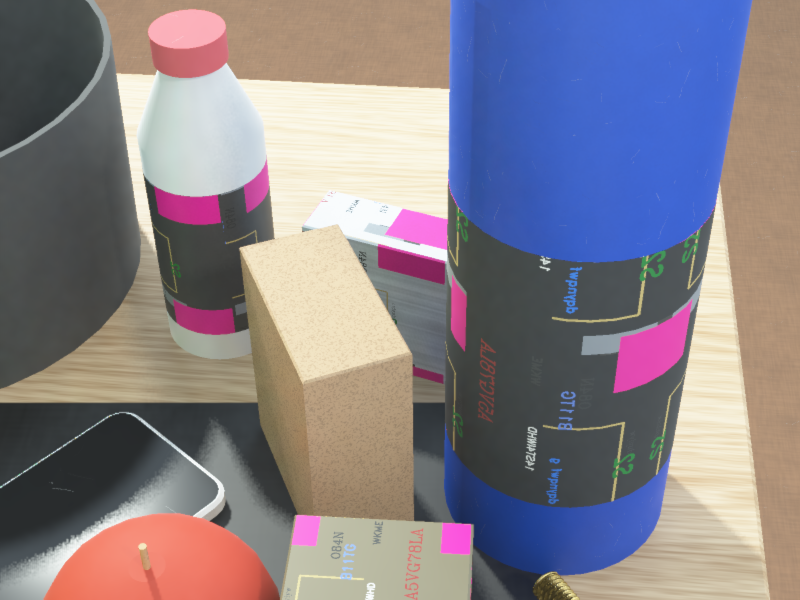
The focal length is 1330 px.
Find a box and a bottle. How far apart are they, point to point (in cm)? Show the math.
Box: pixel (330, 378), depth: about 45.2 cm
Bottle: pixel (203, 182), depth: about 53.6 cm
Gap across the image: about 9.2 cm
Depth gap = 53.6 - 45.2 = 8.4 cm
Total distance = sqrt(gap across the image^2 + depth gap^2) = sqrt(9.2^2 + 8.4^2) = 12.5 cm
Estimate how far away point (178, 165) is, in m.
0.531
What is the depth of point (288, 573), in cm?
42.2
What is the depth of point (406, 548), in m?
0.429
